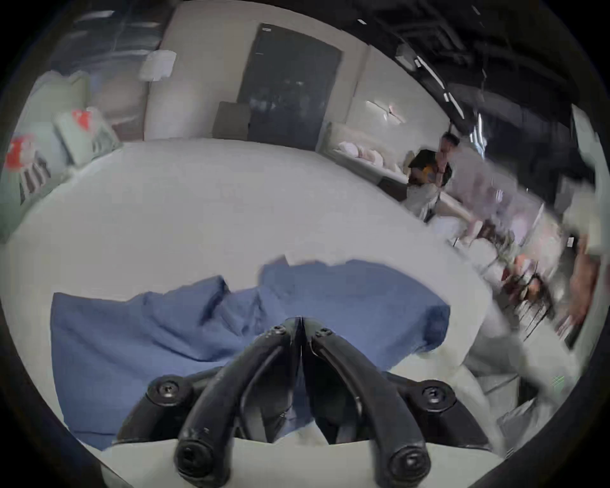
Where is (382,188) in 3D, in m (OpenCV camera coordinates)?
(0.858, -0.612, 1.824)

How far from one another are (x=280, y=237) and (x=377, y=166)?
2764 millimetres

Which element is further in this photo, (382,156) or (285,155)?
(382,156)

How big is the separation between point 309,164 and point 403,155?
3988 mm

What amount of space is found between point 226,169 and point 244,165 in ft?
0.29

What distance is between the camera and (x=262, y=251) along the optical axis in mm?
254

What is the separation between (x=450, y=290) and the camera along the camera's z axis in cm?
32.1

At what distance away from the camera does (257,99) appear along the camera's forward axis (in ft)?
6.59

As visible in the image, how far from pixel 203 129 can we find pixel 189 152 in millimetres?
1994

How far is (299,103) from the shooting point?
7.420ft

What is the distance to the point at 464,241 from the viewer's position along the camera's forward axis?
9.830 feet

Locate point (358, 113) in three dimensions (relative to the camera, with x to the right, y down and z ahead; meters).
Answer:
(0.968, -2.377, 2.649)

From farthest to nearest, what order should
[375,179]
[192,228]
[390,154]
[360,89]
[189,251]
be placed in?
1. [390,154]
2. [360,89]
3. [375,179]
4. [192,228]
5. [189,251]

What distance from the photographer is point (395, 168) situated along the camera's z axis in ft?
9.94

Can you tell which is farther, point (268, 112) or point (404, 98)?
point (404, 98)

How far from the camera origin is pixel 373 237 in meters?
0.39

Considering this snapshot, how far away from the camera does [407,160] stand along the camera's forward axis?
3.68 metres

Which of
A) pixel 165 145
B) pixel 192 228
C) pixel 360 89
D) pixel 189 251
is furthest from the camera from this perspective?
pixel 360 89

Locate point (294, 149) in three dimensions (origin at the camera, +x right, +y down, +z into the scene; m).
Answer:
(-0.080, -0.718, 1.254)

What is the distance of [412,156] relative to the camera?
358.2cm

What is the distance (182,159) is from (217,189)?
0.35 m

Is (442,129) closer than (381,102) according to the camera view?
No

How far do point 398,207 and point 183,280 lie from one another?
793 millimetres
